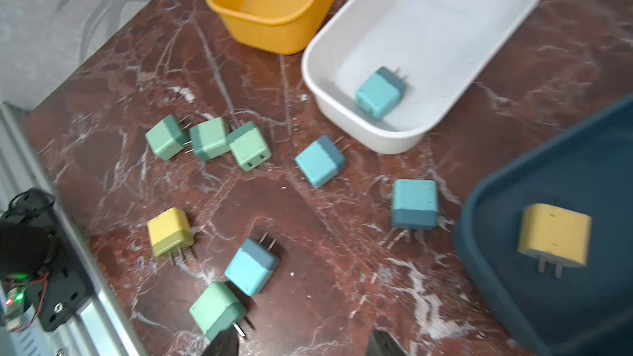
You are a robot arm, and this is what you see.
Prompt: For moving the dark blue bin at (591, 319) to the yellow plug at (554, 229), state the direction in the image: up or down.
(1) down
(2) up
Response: (2) up

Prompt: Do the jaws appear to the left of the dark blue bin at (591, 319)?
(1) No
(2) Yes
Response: (2) Yes

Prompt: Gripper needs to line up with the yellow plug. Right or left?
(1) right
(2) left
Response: (1) right

